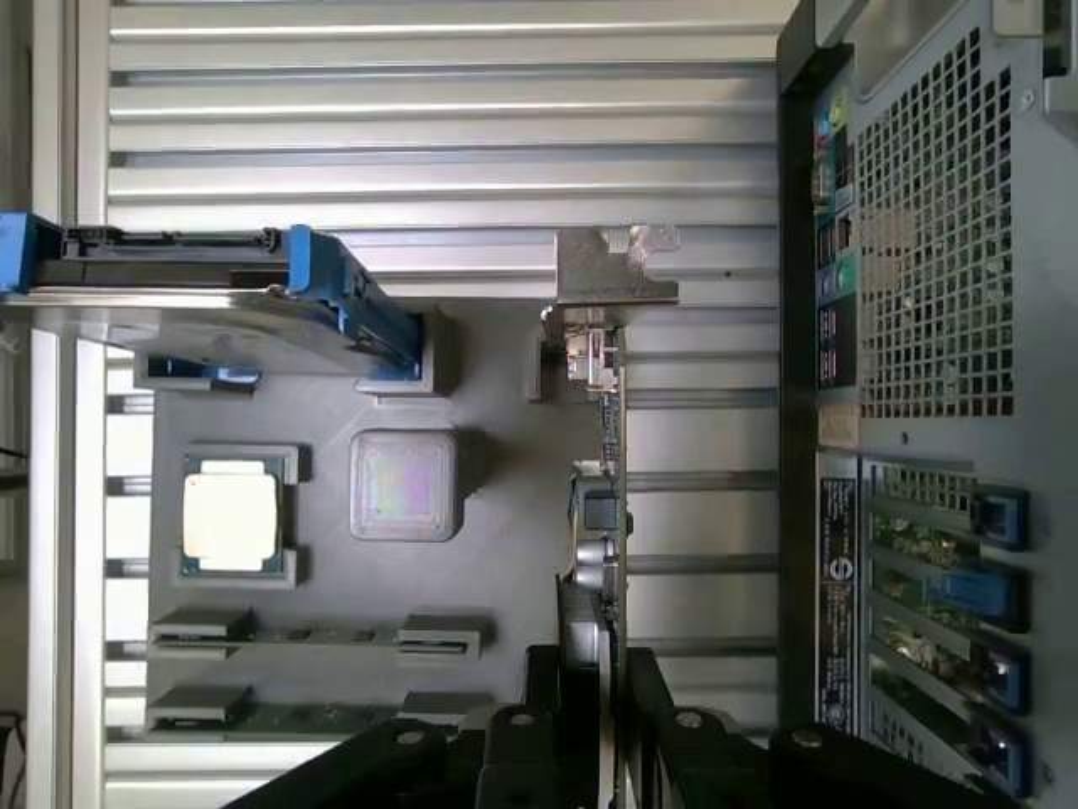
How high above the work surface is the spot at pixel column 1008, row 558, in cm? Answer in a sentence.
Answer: Its height is 14.7 cm.
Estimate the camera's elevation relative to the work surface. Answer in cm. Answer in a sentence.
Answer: It's 31.9 cm up.
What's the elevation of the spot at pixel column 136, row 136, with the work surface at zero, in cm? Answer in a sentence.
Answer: It's 0.0 cm up.
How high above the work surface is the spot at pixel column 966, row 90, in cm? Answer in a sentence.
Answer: Its height is 12.7 cm.
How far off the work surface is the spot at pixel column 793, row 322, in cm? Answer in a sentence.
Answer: Its height is 2.1 cm.
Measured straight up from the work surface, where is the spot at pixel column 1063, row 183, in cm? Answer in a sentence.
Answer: Its height is 16.5 cm.
